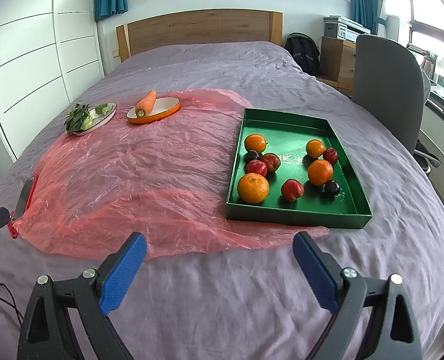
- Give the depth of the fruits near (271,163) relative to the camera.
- 0.303m
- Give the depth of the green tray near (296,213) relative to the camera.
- 0.226m
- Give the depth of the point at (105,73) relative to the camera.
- 1.522m
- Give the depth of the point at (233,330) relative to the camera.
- 0.147m
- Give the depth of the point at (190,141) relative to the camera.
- 0.371m
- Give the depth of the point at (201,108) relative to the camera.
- 0.503m
